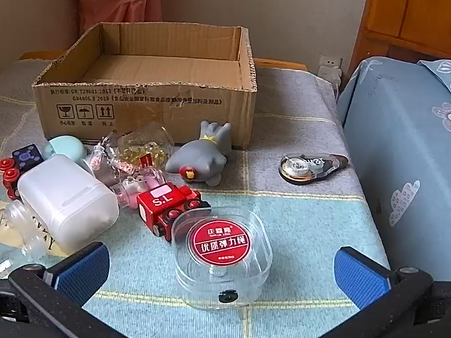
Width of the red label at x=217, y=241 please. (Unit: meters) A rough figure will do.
I'd estimate 0.05 m.
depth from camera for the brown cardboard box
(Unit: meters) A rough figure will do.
Around 0.53 m.
